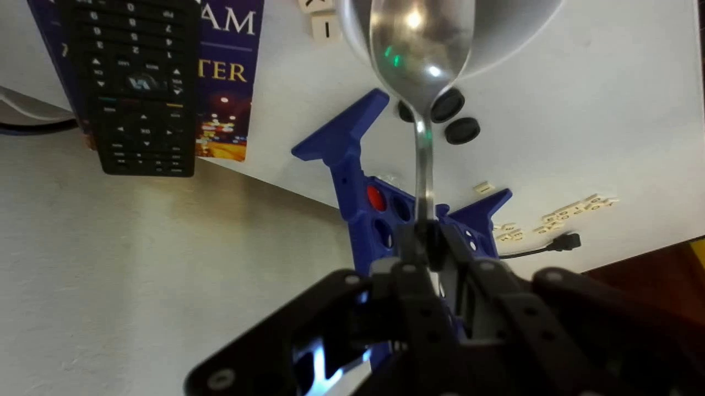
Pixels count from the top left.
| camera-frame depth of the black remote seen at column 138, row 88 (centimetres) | 20 |
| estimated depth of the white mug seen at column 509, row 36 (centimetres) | 15 |
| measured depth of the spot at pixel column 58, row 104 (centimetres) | 27 |
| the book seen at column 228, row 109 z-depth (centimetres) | 26 |
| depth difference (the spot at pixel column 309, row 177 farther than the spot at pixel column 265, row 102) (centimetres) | 10 |
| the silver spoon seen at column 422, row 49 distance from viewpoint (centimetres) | 14 |
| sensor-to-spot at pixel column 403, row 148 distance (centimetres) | 38 |
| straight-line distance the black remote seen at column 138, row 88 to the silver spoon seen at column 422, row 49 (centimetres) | 15 |
